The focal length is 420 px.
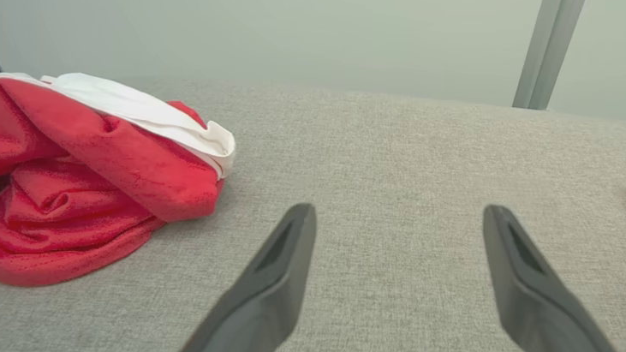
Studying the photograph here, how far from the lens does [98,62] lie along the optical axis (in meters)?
0.740

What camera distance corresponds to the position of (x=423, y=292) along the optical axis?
0.214m

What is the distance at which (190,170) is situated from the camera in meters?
0.237

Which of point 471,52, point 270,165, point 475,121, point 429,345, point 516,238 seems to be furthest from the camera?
point 471,52

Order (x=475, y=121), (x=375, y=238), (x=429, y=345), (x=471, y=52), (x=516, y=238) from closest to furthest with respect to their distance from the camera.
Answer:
(x=516, y=238) < (x=429, y=345) < (x=375, y=238) < (x=475, y=121) < (x=471, y=52)

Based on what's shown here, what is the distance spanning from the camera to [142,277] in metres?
0.223

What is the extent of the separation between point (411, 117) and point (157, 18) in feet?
1.609

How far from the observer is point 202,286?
218 millimetres

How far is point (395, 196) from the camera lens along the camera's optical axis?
0.897 ft

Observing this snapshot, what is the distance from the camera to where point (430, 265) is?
229mm

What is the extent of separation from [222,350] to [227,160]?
183 millimetres

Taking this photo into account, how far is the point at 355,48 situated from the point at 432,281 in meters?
0.520

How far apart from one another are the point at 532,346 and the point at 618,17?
73.4 cm

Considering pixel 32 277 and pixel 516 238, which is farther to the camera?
pixel 32 277

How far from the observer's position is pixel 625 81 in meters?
0.631

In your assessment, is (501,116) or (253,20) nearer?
(501,116)

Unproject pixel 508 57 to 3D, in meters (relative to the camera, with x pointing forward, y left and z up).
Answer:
(0.639, -0.315, 0.193)

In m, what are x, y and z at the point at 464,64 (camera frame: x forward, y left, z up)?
(0.655, -0.247, 0.182)

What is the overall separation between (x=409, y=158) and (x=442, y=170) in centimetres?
2.6

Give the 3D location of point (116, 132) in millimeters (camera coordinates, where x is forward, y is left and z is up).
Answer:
(215, 91, 20)

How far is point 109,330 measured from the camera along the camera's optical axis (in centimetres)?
20.1

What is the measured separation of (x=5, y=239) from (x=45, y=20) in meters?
0.622

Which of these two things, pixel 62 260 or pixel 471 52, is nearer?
pixel 62 260
